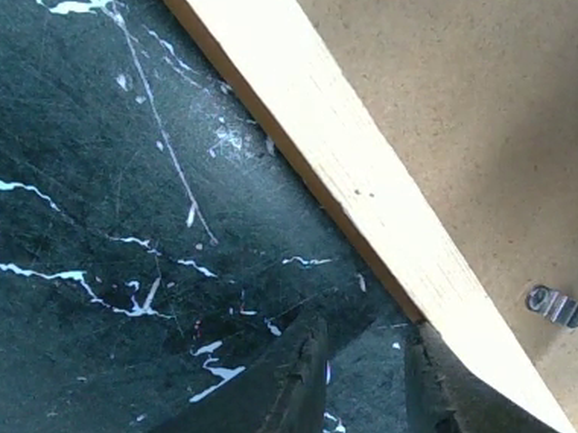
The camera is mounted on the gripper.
What's the camera's distance to the spot at pixel (155, 114) (m)? -> Somewhere near 0.126 m.
Please tell me the depth of the spot at pixel (79, 22) as seen from the camera. (Unit: m) -> Its depth is about 0.117 m.
Work out how far the spot at pixel (368, 140) is from the camera's viewpoint. (Unit: m) -> 0.123 m, roughly.
ok so the spot at pixel (213, 385) and the spot at pixel (347, 8), which one is further away from the camera in this shot -> The more distant is the spot at pixel (213, 385).
how far away is the spot at pixel (90, 281) from the camera in this shot
(Unit: m) -> The depth is 0.131 m.
